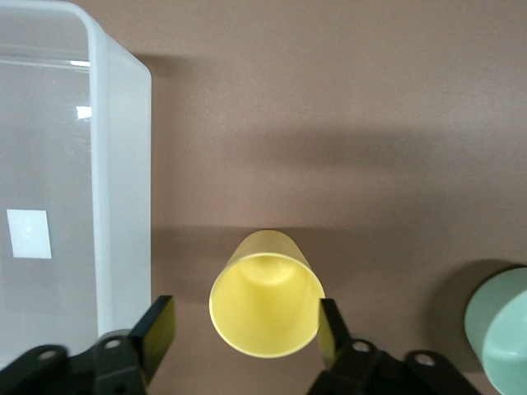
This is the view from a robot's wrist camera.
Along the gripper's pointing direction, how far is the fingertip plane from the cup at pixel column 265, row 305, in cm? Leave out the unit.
10.6
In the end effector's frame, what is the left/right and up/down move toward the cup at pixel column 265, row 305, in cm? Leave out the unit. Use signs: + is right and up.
[1.0, -3.7]
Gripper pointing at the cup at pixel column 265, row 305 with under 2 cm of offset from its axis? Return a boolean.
false
